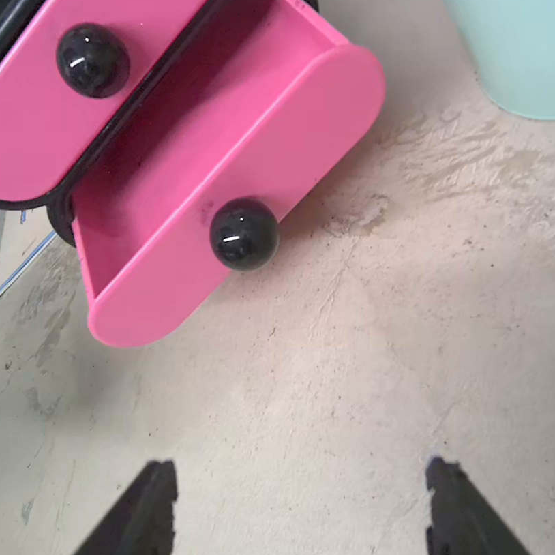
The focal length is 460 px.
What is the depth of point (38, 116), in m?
0.225
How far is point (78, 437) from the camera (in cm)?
36.4
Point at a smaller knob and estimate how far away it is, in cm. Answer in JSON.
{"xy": [245, 228], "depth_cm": 19.5}
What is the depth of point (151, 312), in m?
0.233
